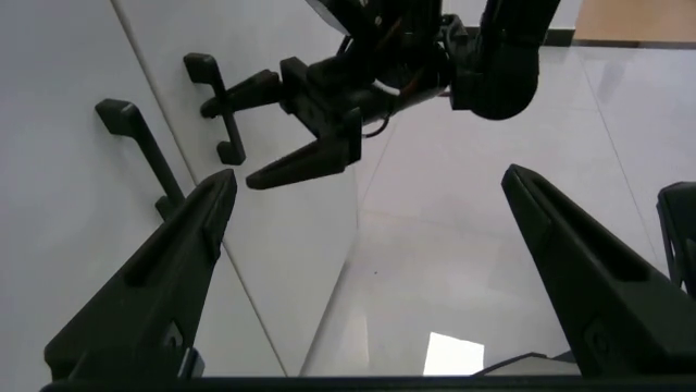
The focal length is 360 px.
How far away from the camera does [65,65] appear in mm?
210

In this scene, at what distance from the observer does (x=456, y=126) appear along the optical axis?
4.395 ft

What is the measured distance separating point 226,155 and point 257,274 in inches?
7.06

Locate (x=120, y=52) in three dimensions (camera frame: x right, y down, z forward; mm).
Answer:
(-153, -101, 242)

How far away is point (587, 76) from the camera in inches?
59.72

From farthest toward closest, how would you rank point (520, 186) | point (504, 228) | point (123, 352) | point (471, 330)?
1. point (504, 228)
2. point (471, 330)
3. point (520, 186)
4. point (123, 352)

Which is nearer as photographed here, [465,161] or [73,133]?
[73,133]

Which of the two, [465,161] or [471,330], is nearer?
[471,330]

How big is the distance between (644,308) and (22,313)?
286 mm

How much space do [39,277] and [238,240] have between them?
20.9cm

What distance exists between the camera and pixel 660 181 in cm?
107.4

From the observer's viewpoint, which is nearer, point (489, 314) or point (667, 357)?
point (667, 357)

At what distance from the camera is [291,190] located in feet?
1.73

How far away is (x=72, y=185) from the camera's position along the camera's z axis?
0.733 feet

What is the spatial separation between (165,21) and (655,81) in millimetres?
1876

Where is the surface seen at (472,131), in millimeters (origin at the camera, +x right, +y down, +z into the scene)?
(466, -258, 1310)

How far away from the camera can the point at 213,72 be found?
29.6 centimetres

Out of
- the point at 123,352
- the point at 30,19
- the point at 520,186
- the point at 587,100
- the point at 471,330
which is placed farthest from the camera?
the point at 587,100

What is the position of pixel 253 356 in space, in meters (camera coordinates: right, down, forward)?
(-0.125, 0.211, 0.486)

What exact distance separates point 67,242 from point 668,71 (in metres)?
2.08

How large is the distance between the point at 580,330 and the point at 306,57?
483 millimetres

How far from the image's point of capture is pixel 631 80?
1.48 m

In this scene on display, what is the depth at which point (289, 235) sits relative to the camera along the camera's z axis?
540 mm
